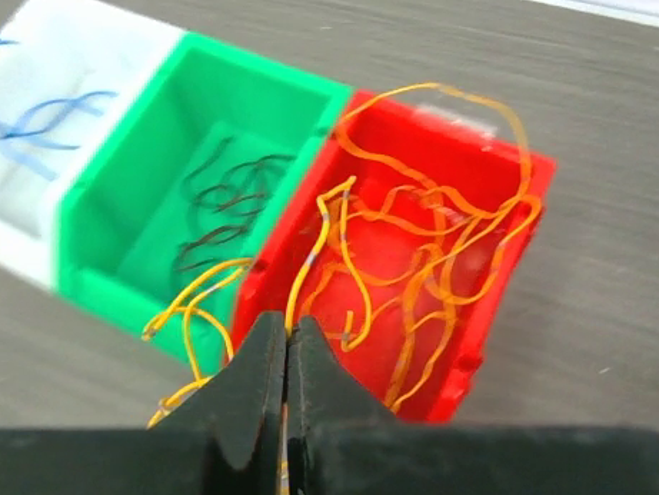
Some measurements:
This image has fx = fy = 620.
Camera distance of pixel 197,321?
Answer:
33.9 cm
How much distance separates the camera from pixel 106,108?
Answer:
46.8 cm
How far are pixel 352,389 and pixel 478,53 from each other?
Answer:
42.0 cm
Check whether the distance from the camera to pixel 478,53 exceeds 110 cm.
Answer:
No
